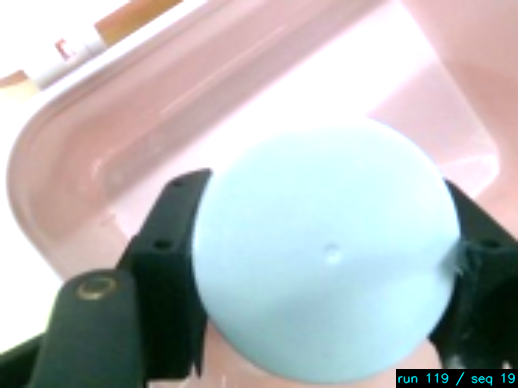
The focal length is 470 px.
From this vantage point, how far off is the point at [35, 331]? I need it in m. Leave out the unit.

0.23

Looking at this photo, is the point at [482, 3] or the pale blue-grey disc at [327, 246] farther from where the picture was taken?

point at [482, 3]

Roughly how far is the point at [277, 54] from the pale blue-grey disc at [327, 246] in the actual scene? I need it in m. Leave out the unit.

0.19

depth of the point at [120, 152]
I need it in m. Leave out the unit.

0.23

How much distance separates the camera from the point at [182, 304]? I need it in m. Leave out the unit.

0.08

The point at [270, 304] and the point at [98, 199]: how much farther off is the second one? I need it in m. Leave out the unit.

0.16

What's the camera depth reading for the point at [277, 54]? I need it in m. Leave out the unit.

0.25

